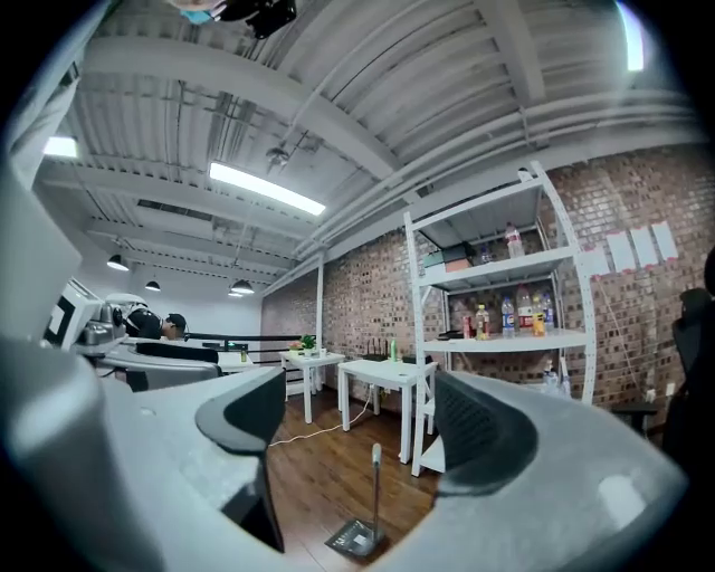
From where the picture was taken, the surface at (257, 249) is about 3.57 metres away.
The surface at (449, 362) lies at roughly 1.38 metres from the camera.
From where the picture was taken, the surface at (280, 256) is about 4.18 metres away.
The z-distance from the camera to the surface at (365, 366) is 1.57 metres.
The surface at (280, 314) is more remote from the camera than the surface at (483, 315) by 3.92 metres.
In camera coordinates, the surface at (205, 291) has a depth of 4.64 metres.
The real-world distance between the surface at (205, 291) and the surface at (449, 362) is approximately 7.05 metres.
